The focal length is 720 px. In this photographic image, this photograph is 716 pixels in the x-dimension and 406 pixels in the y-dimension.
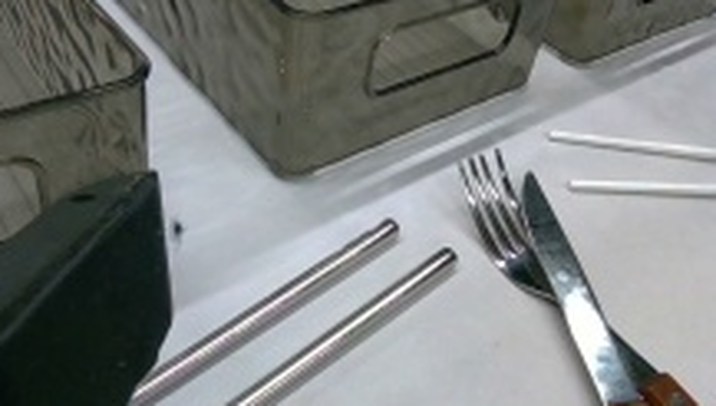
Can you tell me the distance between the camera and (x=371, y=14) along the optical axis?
248 mm

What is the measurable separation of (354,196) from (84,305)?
21.4 cm

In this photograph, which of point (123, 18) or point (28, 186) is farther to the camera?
point (123, 18)

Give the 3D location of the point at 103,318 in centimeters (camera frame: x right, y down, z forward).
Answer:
(-2.7, 1.2, 7.9)

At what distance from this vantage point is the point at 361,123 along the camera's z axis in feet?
0.95

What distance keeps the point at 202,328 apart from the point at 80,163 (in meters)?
0.07

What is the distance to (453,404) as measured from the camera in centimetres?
22.6

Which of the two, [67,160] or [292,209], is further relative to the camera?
[292,209]

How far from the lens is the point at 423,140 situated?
317 millimetres

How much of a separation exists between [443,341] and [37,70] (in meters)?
0.20

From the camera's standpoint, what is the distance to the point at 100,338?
0.257 feet

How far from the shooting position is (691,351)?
250 millimetres

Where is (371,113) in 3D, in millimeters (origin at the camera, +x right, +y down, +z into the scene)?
(6, -36, 289)

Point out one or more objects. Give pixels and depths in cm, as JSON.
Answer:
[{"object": "wooden-handled knife", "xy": [572, 282], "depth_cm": 25.6}, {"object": "straws", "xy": [292, 371], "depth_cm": 22.7}, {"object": "fork", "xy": [489, 203], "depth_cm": 28.6}]

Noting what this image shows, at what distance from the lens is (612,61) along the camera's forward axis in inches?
15.23

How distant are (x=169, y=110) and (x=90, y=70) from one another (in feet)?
0.21

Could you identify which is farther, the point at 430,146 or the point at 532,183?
the point at 430,146

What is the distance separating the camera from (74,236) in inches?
3.01
